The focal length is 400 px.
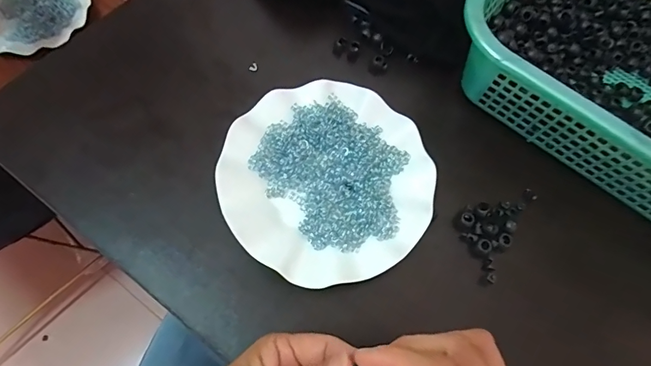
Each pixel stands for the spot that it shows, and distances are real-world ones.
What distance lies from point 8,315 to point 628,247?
1.358m

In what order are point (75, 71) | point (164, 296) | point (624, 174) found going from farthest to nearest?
point (75, 71) > point (624, 174) > point (164, 296)

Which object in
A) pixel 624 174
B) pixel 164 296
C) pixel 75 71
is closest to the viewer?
pixel 164 296

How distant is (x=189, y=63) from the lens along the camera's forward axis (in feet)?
1.339

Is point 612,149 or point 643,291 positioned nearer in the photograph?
point 612,149

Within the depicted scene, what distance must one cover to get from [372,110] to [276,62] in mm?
117

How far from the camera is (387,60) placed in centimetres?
43.6

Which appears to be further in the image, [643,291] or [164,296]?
[643,291]

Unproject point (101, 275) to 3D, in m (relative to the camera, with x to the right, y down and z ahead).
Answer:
(-0.555, 0.230, 1.000)

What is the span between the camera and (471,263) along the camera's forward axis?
363mm

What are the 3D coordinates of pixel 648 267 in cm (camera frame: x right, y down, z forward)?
(31.2, 8.2, 39.0)

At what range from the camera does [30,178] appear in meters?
0.344

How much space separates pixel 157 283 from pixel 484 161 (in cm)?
33.6

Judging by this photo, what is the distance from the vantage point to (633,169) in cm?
34.2

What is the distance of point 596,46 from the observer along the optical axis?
1.422 feet

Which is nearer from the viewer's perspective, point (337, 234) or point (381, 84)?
point (337, 234)

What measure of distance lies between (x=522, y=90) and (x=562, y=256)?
0.579 ft

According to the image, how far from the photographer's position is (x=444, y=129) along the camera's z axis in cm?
44.3

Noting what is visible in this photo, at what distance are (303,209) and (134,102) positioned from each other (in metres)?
0.202

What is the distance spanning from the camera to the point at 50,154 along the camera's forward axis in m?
0.360

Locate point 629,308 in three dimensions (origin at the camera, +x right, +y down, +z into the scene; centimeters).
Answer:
(29.1, 12.0, 38.7)

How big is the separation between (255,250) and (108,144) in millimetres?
180

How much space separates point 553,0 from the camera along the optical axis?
1.433ft
